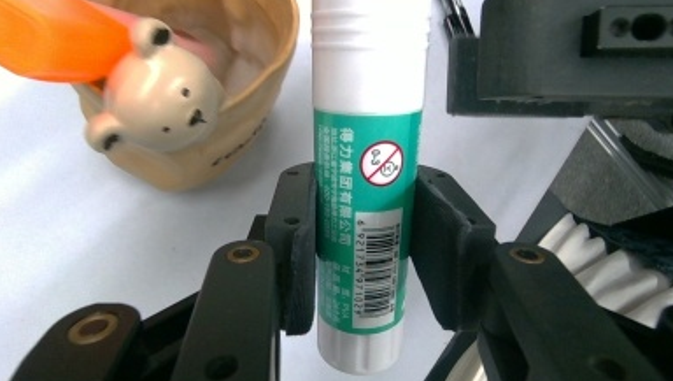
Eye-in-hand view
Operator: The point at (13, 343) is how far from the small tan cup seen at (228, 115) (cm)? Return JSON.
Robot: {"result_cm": 13.6}
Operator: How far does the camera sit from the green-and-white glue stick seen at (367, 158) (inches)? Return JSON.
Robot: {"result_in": 3.5}
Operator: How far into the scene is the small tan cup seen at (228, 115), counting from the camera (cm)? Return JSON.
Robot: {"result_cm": 12.4}
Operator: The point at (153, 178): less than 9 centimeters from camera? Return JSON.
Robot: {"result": false}
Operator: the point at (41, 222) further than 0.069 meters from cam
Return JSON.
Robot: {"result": true}
